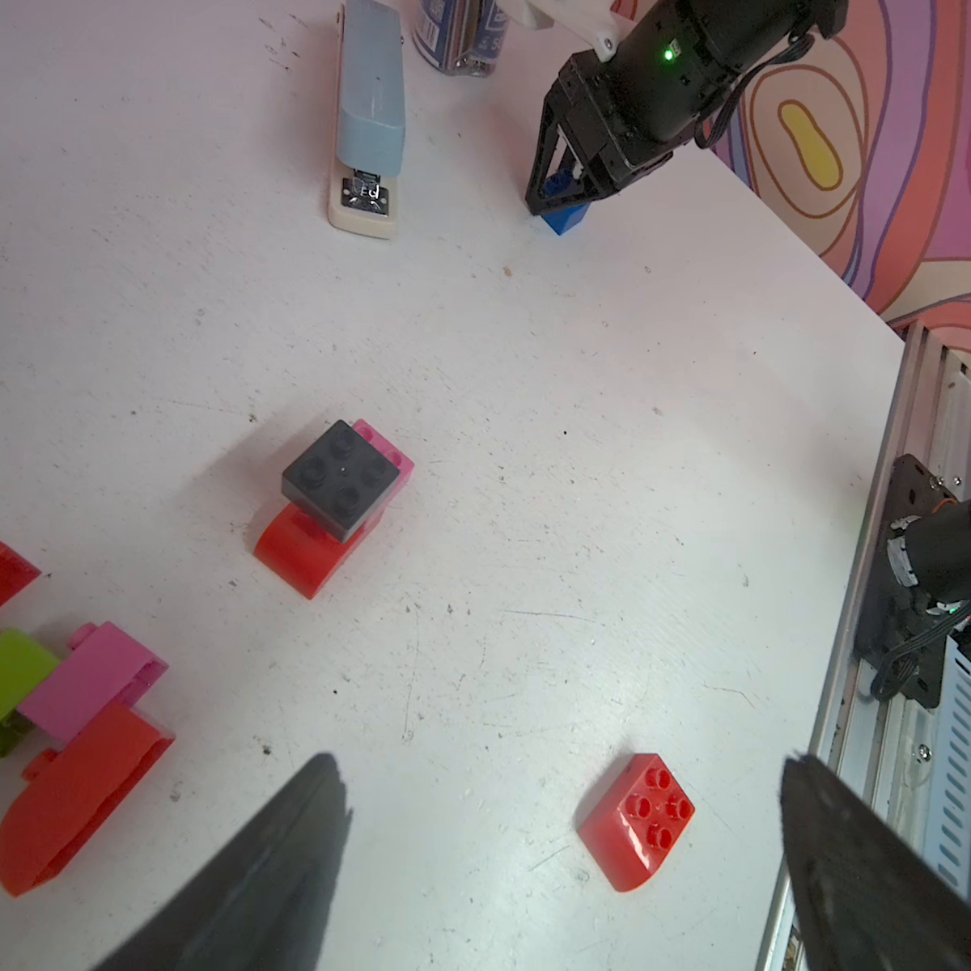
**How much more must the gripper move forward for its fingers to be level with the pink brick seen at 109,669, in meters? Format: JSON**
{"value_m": 0.072}

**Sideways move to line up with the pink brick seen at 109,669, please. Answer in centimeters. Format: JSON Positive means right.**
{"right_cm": -14.8}

